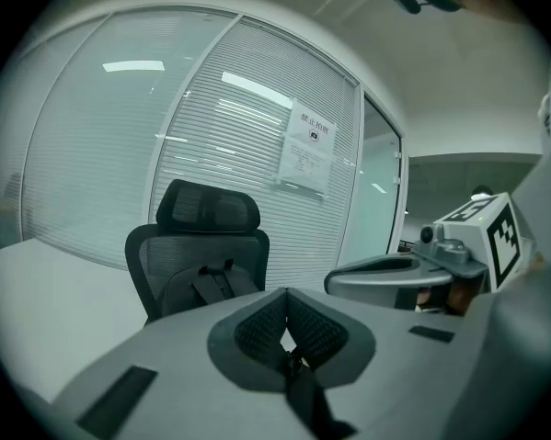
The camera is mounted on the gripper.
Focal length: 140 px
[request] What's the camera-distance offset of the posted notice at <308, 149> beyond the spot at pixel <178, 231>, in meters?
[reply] 0.288 m
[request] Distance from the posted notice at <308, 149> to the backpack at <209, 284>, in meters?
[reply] 0.723 m
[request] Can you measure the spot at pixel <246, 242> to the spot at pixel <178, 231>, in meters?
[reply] 0.257 m
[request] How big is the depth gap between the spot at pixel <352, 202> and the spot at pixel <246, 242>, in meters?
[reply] 0.279 m
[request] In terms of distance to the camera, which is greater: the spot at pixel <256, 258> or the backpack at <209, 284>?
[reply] the spot at pixel <256, 258>
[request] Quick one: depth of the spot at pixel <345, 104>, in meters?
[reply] 0.750 m
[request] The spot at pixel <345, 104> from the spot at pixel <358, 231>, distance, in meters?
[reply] 0.967 m
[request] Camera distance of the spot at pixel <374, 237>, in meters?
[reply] 1.129 m
